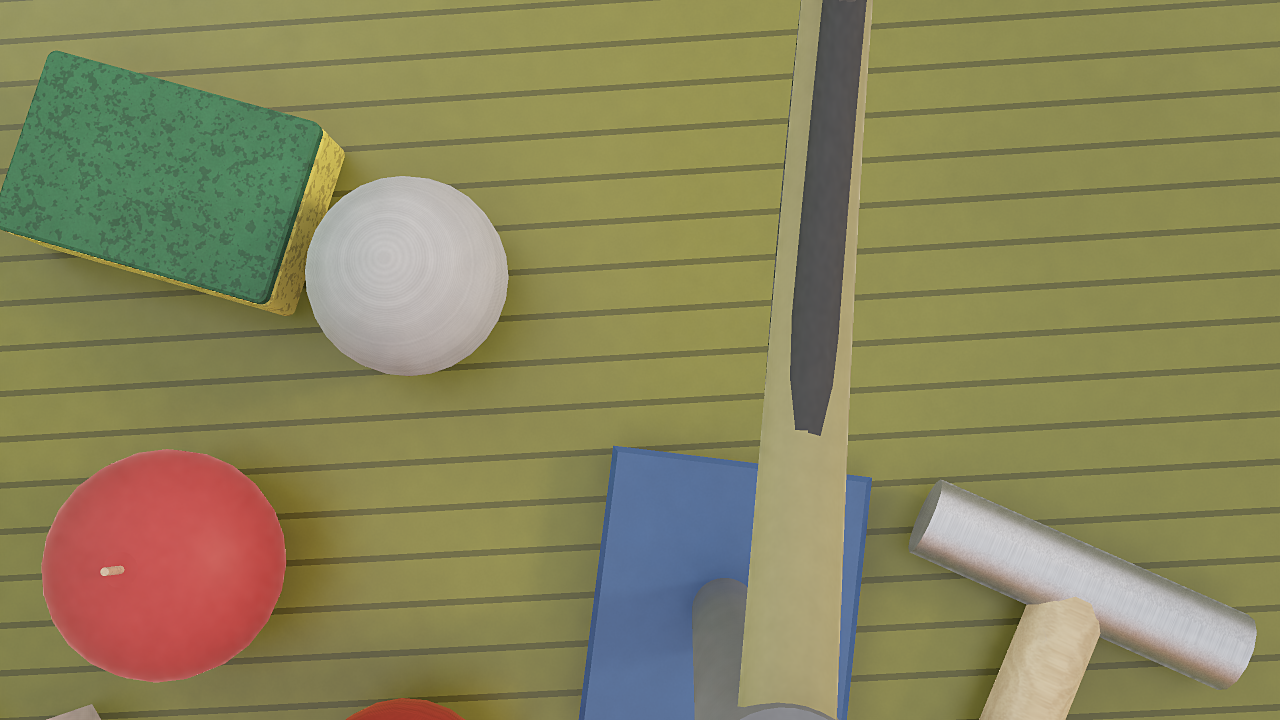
> Camera distance of the sponge @ x=170, y=182? Spell it out.
forty-three centimetres
> Compute the depth of the spot at x=1008, y=558 in camera coordinates. Spell it out.
forty-one centimetres
> Compute the depth of the hammer @ x=1073, y=605 in camera coordinates. Spell it out.
forty-one centimetres
> Give the depth of the ball @ x=406, y=275 relative to the camera. Spell it out.
thirty-nine centimetres
> What's the depth of the spot at x=828, y=647 in this frame? Spell it out.
seventeen centimetres
> 30 centimetres: is the spot at x=197, y=405 farther than that from the camera? Reply YES or NO.
YES
